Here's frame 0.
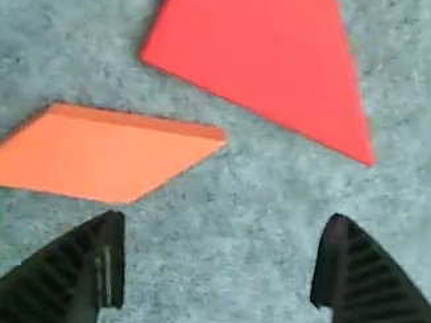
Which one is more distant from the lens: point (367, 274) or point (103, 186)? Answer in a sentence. Of the pair point (367, 274) and point (103, 186), the one farther out is point (103, 186).
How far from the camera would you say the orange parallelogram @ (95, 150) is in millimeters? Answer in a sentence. Looking through the camera, the orange parallelogram @ (95, 150) is about 164 mm away.
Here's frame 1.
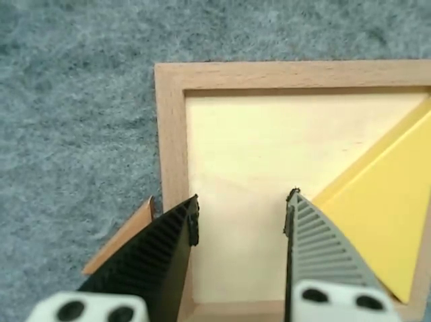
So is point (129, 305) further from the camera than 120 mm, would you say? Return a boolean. False
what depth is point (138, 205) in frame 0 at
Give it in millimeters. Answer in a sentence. The distance from the camera to point (138, 205) in frame 0 is 181 mm.
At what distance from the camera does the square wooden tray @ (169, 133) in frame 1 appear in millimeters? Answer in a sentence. In camera coordinates, the square wooden tray @ (169, 133) in frame 1 has a depth of 119 mm.
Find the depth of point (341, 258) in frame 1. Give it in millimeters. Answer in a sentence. The camera's distance to point (341, 258) in frame 1 comes out to 86 mm.
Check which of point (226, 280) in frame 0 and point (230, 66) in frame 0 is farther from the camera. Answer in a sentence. Measured from the camera, the farther of point (226, 280) in frame 0 and point (230, 66) in frame 0 is point (226, 280) in frame 0.
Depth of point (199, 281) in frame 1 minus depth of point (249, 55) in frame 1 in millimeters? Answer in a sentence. The difference in camera distance, point (199, 281) in frame 1 minus point (249, 55) in frame 1, is 22 mm.
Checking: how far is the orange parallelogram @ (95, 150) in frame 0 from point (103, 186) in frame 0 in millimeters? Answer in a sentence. The segment joining the orange parallelogram @ (95, 150) in frame 0 and point (103, 186) in frame 0 has a length of 12 mm.
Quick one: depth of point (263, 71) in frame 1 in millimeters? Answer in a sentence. In camera coordinates, point (263, 71) in frame 1 has a depth of 115 mm.
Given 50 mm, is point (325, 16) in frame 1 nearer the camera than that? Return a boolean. False
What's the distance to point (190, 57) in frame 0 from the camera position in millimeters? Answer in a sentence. From the lens, point (190, 57) in frame 0 is about 154 mm away.
